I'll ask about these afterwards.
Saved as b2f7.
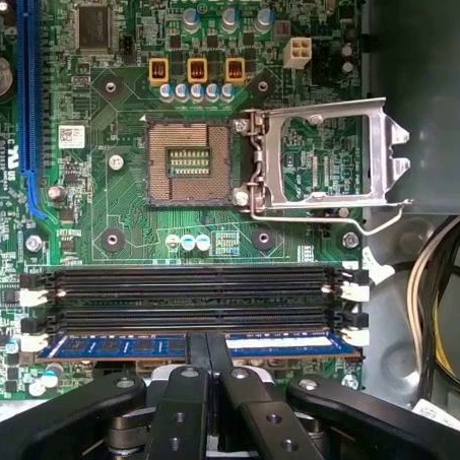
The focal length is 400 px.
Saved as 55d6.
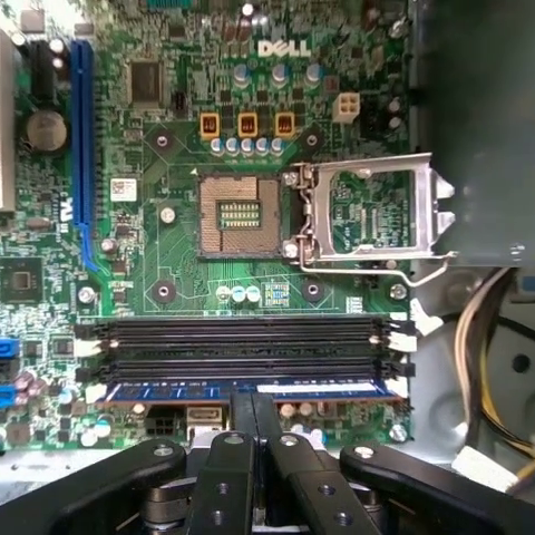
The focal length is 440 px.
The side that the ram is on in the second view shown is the left.
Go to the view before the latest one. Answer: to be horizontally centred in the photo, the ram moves right.
